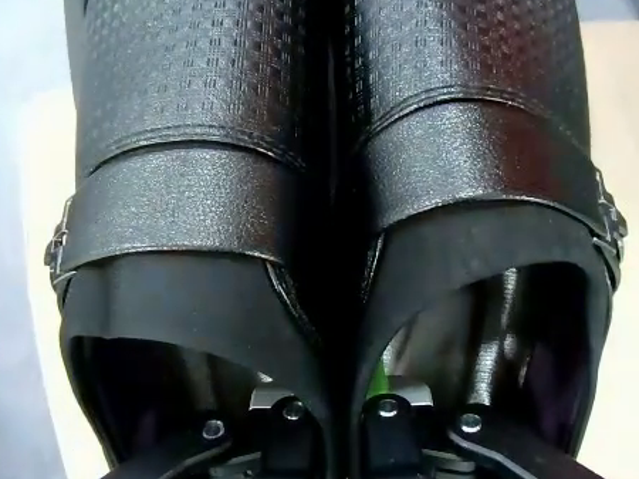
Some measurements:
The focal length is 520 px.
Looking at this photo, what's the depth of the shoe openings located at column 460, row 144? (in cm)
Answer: Approx. 10.8 centimeters
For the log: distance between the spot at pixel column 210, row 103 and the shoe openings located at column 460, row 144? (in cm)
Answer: Approx. 5.8 centimeters
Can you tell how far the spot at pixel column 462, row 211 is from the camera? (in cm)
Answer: Approx. 10.4 centimeters
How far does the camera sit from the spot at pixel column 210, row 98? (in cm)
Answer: Approx. 11.5 centimeters
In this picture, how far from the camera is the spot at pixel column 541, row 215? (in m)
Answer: Approx. 0.102 meters
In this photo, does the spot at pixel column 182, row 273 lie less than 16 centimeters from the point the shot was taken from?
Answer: Yes
